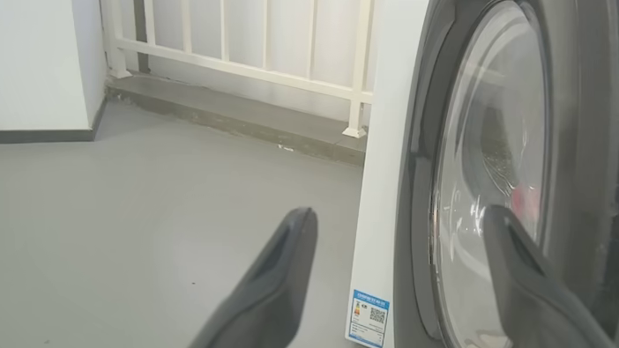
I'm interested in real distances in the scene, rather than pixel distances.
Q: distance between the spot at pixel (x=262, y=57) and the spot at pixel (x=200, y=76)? 37 cm.
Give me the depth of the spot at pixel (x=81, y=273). 100 cm.
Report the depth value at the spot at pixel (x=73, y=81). 161 cm.
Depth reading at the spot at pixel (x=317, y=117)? 173 cm.
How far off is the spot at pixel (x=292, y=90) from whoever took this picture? 175 cm.
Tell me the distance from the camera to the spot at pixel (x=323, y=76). 160 cm.
